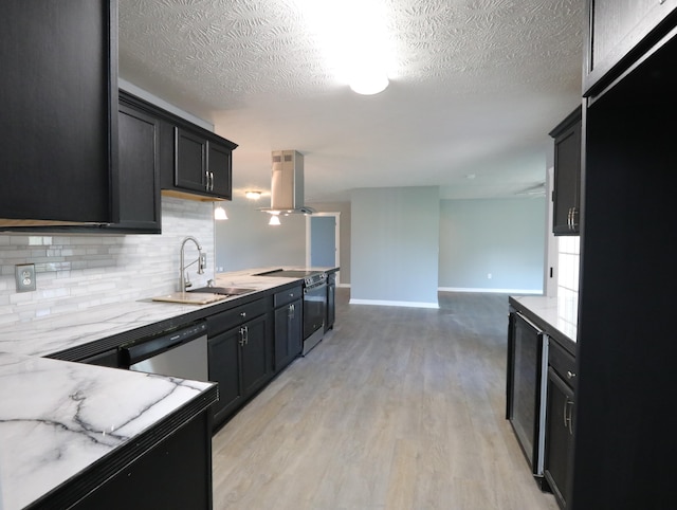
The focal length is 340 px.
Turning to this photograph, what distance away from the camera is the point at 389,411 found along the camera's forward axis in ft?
8.64

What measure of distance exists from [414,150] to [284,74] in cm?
222

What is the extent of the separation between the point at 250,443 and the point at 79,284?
1438 millimetres

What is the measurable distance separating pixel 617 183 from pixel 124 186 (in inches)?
91.6

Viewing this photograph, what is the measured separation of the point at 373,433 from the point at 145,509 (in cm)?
180

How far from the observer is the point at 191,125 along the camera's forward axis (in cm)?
246

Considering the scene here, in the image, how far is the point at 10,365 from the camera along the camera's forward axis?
1087 millimetres

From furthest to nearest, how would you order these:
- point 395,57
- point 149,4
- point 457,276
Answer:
point 457,276 > point 395,57 > point 149,4

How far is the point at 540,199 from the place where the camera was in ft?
26.6

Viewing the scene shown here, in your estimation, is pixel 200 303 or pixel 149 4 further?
pixel 200 303

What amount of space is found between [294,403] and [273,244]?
7450mm

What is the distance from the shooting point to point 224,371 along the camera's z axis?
7.80ft

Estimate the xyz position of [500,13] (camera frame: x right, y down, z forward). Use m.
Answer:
(0.75, -1.12, 1.60)

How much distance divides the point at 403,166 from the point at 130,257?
365 centimetres

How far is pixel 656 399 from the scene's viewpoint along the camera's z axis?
102 cm

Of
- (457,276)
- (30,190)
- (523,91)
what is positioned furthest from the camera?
(457,276)

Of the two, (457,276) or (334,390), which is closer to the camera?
(334,390)

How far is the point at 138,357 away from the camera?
166 centimetres

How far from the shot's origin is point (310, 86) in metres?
2.36

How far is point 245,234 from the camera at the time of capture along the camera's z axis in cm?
1009

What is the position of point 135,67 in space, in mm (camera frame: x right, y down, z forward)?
(-1246, -1155, 2121)

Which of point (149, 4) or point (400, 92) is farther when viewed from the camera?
point (400, 92)

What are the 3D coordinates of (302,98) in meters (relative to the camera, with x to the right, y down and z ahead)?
(-0.27, -1.17, 2.58)
